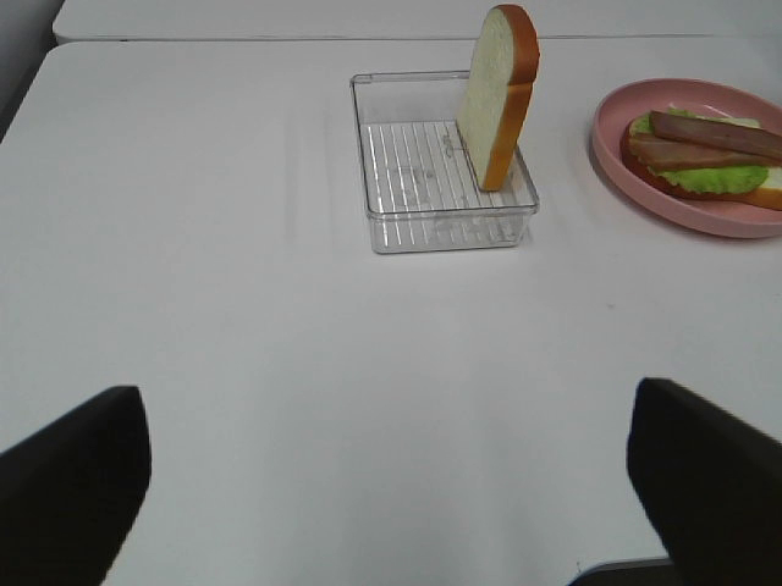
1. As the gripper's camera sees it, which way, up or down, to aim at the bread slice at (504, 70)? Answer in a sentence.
In my own camera frame, to point at the bread slice at (504, 70) I have to go up.
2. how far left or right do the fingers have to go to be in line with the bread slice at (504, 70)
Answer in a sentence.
The arm's lateral step to align the jaws with the bread slice at (504, 70) is 94 mm to the right.
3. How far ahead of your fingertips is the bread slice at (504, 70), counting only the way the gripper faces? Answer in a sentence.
The forward distance from the fingertips along the gripper's axis to the bread slice at (504, 70) is 385 mm.
